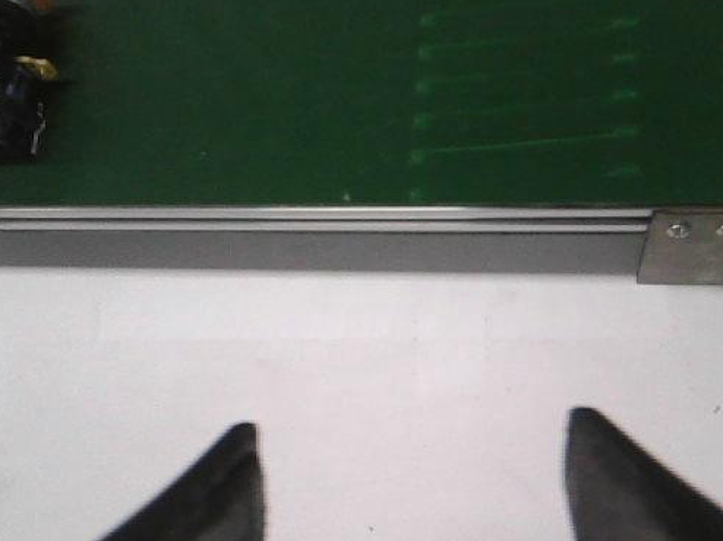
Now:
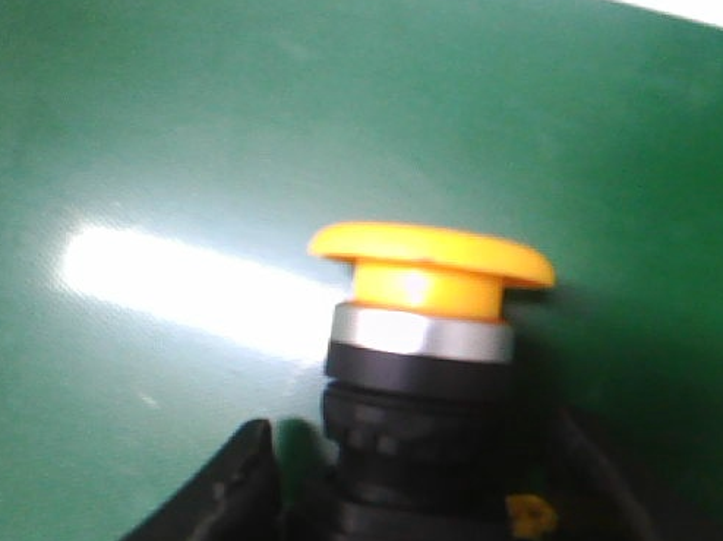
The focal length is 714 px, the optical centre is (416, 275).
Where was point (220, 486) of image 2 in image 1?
on the gripper
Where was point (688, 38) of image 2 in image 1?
out of view
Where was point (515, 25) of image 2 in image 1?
out of view
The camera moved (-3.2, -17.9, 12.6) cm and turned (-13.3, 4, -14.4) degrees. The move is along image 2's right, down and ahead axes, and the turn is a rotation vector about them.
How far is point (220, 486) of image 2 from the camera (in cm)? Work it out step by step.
In image 1: it moves with the camera, so can't triangulate
Depth by eye ≈ 9.1 cm
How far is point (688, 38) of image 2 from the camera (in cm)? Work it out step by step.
In image 1: out of view, so can't triangulate
Depth by eye ≈ 12.2 cm
